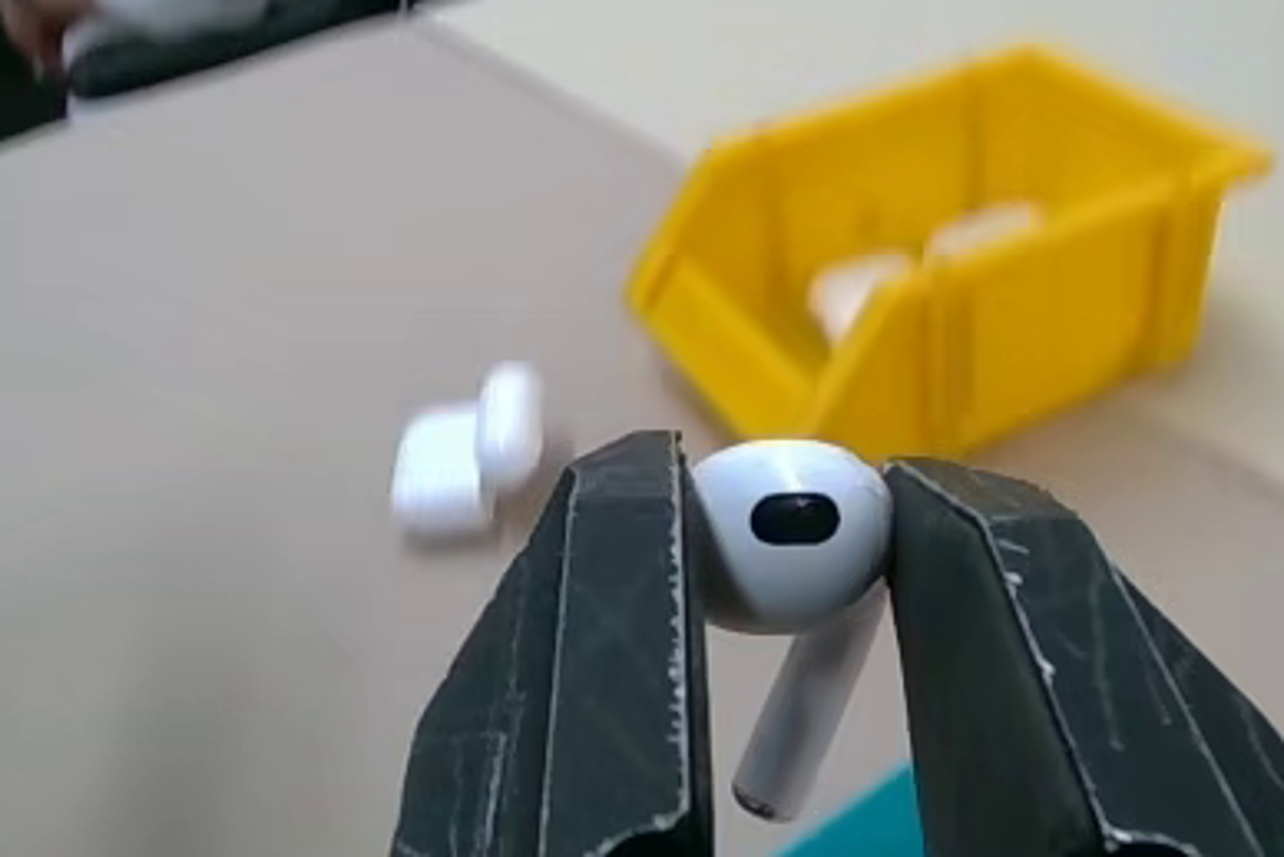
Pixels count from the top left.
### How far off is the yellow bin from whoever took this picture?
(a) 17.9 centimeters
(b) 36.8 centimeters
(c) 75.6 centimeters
b

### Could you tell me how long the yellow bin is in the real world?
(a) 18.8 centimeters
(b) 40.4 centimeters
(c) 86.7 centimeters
a

